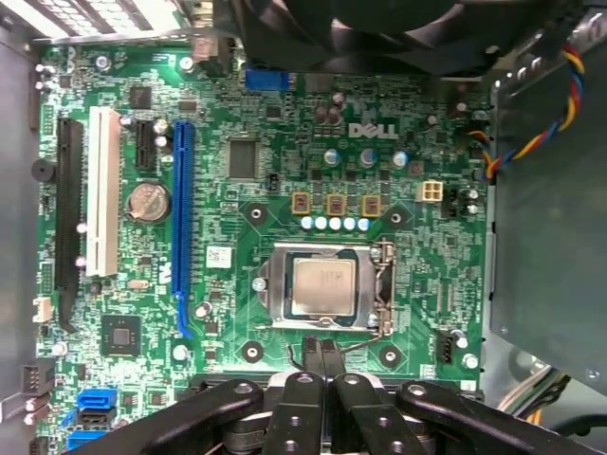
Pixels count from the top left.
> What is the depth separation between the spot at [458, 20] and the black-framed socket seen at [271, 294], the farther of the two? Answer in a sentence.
Taking the spot at [458, 20] as the reference, the black-framed socket seen at [271, 294] is farther away by 67 millimetres.
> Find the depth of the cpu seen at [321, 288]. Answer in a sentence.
The cpu seen at [321, 288] has a depth from the camera of 199 millimetres.
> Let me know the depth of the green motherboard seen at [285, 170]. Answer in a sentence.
Seen from the camera, the green motherboard seen at [285, 170] lies at a depth of 204 millimetres.
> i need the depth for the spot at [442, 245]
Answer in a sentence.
The distance between the lens and the spot at [442, 245] is 204 millimetres.
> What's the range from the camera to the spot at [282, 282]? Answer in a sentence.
The picture puts the spot at [282, 282] at a depth of 202 millimetres.
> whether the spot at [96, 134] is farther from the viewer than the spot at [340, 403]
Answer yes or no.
yes
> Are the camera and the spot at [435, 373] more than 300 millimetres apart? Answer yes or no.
no
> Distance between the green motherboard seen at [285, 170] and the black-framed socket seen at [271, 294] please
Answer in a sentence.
From the green motherboard seen at [285, 170] to the black-framed socket seen at [271, 294] it is 67 millimetres.
